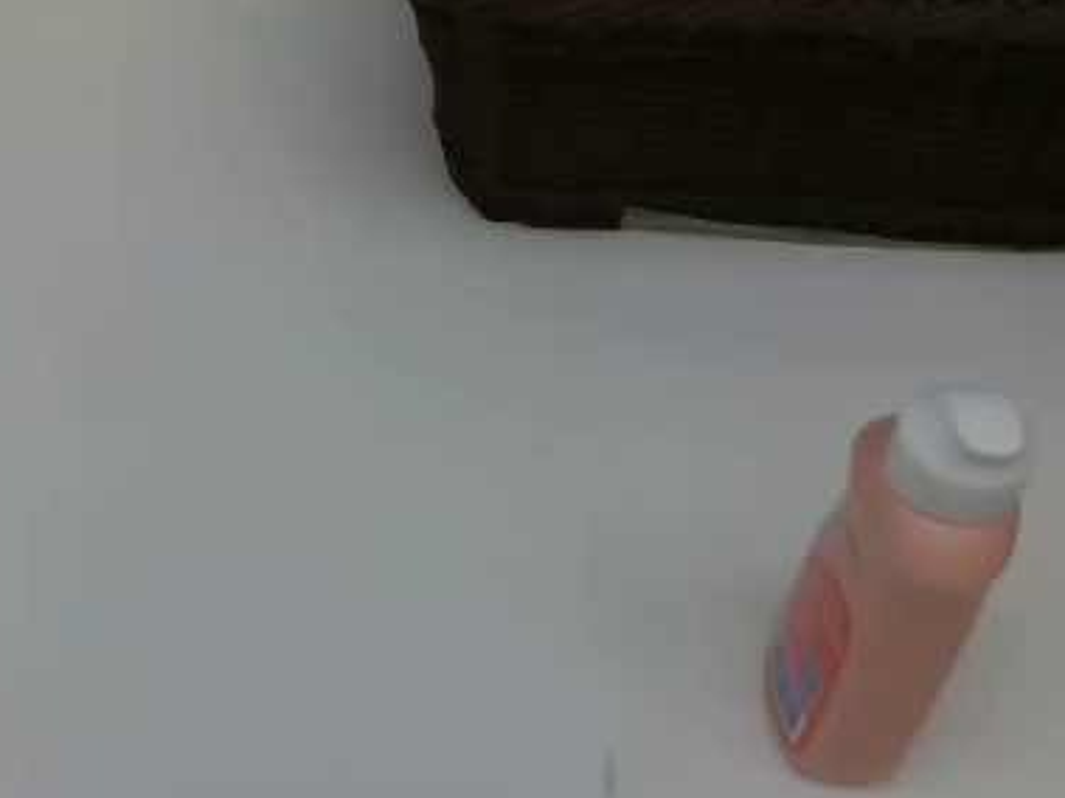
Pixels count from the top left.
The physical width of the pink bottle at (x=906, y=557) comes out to 3.8 cm.
